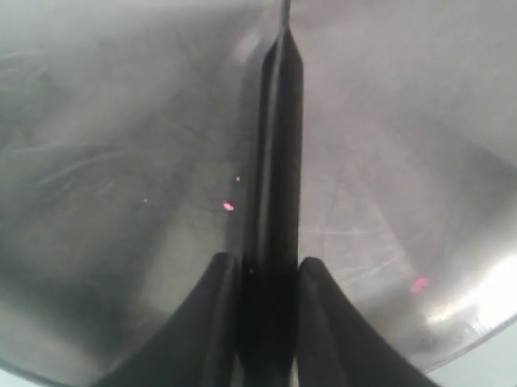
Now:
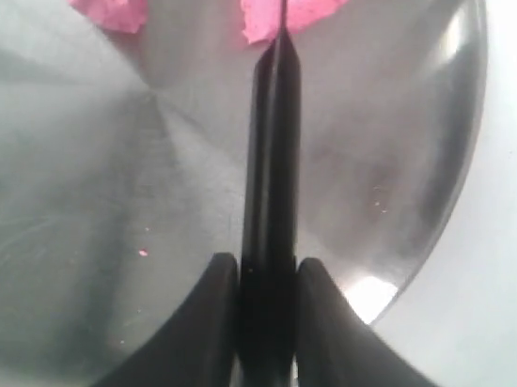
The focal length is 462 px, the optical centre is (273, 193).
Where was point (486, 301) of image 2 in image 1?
out of view
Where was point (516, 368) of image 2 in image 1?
out of view
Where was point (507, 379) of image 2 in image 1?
out of view
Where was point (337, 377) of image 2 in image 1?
on the gripper
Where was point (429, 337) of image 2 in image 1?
out of view
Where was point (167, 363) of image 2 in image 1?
on the gripper
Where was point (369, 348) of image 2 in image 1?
on the gripper
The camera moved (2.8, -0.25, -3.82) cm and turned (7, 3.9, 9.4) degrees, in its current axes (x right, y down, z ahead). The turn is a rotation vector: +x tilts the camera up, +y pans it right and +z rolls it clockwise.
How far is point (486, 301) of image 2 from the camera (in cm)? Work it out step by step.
In image 1: out of view, so can't triangulate
Depth by eye ≈ 21.6 cm
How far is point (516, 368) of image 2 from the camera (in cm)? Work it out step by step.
In image 1: out of view, so can't triangulate
Depth by eye ≈ 22.3 cm
